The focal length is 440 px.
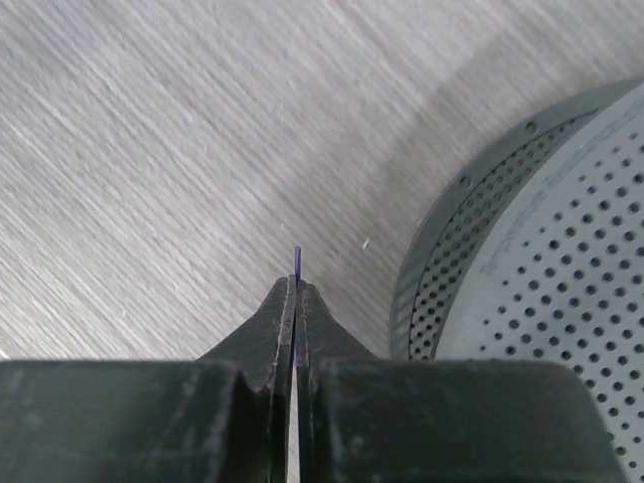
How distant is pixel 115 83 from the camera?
0.539ft

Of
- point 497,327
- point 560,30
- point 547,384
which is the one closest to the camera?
point 547,384

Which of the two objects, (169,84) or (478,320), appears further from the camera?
(169,84)

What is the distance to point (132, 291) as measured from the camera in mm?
175

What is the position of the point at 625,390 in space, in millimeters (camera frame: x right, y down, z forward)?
(72, 35, 105)

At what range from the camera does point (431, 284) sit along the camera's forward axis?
0.537 feet

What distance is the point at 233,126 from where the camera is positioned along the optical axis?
165 mm

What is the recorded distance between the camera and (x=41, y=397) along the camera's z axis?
0.103 feet

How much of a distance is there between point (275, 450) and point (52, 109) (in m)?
0.165

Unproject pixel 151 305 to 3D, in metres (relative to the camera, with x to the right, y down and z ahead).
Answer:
(-0.070, 0.026, 0.175)

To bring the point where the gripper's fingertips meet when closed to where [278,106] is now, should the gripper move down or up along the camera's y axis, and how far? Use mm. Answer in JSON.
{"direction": "up", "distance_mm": 68}

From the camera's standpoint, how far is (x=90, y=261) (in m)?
0.173

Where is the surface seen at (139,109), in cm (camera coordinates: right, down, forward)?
(-7.1, -5.1, 16.5)

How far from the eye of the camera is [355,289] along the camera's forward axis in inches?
6.77

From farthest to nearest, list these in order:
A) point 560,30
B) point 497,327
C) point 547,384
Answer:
point 560,30 > point 497,327 > point 547,384

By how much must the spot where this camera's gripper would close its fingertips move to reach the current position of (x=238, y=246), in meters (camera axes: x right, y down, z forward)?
(-0.023, -0.016, 0.022)

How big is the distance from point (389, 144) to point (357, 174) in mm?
16

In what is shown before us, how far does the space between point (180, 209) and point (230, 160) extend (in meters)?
0.028

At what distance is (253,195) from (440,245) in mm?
73

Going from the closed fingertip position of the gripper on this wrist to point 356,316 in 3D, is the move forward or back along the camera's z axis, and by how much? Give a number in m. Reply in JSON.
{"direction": "forward", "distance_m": 0.024}

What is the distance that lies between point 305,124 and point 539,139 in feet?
0.274

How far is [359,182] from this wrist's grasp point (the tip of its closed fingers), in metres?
0.050

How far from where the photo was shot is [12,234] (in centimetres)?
17.3

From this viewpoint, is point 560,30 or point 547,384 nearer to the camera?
point 547,384

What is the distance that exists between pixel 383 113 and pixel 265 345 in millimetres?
107

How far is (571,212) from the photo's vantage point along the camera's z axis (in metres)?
0.101

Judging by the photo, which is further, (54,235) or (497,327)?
(54,235)
